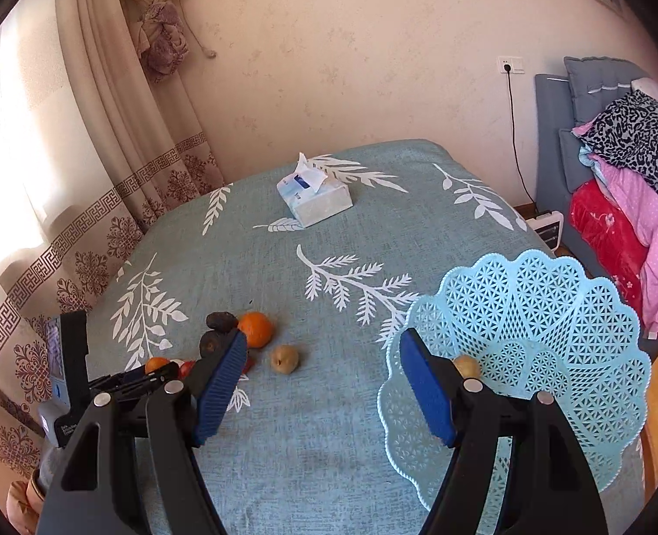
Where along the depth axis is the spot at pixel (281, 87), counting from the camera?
957 mm
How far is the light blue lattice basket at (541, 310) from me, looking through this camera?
184 mm
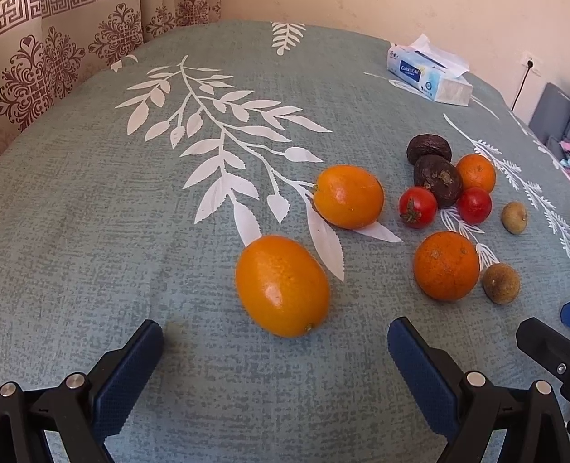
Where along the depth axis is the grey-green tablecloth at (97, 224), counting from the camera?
144 mm
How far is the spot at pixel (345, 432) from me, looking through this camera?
93 mm
